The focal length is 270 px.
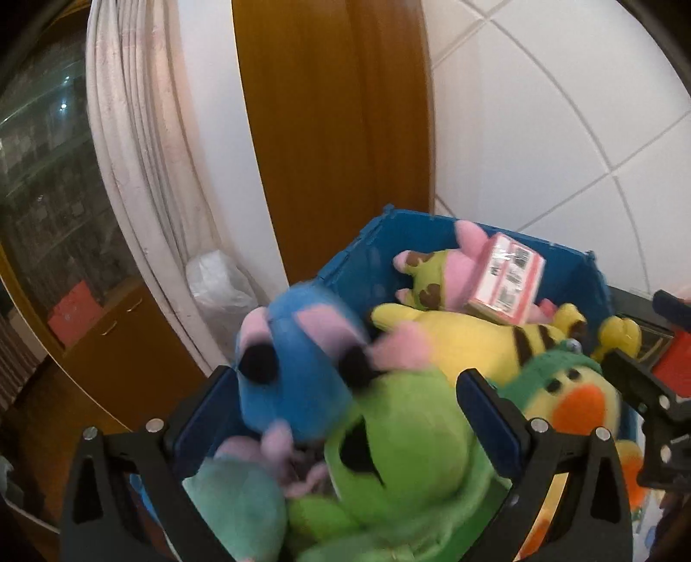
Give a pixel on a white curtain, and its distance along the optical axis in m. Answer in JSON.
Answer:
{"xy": [143, 151], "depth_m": 0.651}

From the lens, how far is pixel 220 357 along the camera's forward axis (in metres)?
1.20

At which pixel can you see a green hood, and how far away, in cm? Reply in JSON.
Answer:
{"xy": [521, 387], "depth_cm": 15.0}

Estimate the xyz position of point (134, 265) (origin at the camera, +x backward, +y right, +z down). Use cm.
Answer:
(-105.0, -108.2, -13.7)

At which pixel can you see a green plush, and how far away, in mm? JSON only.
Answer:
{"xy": [410, 454], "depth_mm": 113}

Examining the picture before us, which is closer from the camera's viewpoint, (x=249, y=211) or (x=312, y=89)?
(x=312, y=89)

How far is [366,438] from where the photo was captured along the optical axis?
5.22 inches

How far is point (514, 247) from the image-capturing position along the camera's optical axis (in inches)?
12.31

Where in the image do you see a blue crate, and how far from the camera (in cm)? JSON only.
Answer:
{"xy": [346, 264], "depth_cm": 35.5}

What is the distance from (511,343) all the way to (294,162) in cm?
54.9

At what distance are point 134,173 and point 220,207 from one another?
45.2cm

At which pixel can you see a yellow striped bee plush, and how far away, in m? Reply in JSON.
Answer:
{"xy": [467, 337], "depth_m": 0.237}

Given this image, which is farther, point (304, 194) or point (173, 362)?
point (173, 362)

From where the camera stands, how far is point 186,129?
84.9cm

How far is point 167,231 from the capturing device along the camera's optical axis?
89.0cm

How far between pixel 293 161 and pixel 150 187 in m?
0.64

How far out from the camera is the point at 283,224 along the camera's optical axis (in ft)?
2.25

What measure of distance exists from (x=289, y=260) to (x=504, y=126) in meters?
0.67

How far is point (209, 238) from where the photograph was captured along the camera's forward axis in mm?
1138

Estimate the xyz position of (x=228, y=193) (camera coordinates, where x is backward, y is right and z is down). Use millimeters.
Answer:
(-967, -481, -409)

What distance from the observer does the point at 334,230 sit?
24.30 inches

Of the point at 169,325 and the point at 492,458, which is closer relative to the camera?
the point at 492,458
